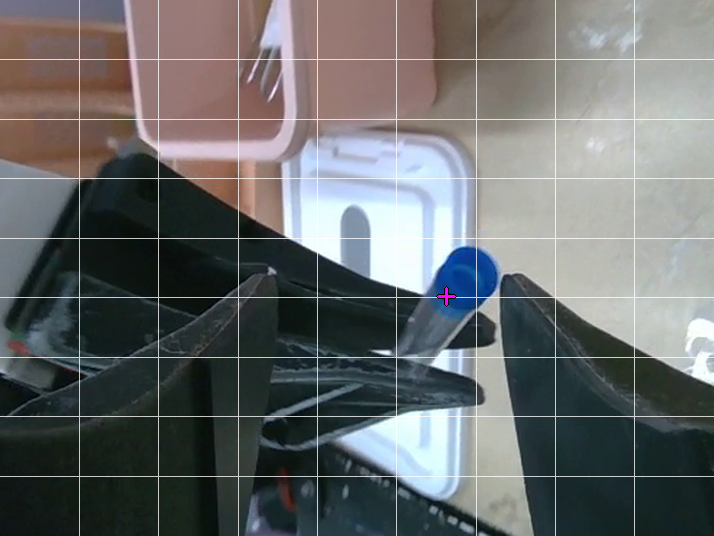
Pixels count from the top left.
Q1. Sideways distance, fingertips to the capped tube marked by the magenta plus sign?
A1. Right by 1.3 cm.

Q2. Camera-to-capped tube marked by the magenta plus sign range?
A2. Approximately 13.7 cm.

